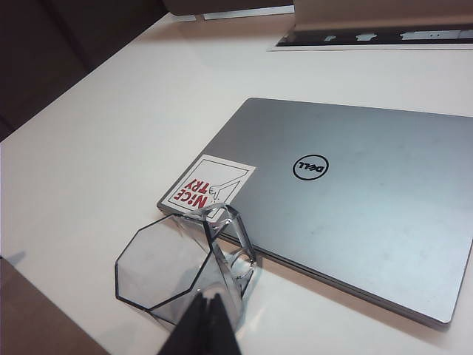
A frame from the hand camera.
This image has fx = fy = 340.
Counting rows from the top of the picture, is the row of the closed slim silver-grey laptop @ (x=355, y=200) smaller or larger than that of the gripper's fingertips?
The row number is smaller for the closed slim silver-grey laptop @ (x=355, y=200).
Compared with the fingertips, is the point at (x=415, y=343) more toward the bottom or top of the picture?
The point at (x=415, y=343) is nearer the bottom of the picture than the fingertips.
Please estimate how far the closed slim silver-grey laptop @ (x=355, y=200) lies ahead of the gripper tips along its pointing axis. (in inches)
8in along the approach axis.
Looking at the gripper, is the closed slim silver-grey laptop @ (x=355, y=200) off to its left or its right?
Should be right.
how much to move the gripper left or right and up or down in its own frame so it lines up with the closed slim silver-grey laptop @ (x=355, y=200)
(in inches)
Move the gripper 5in to the right and 4in down.
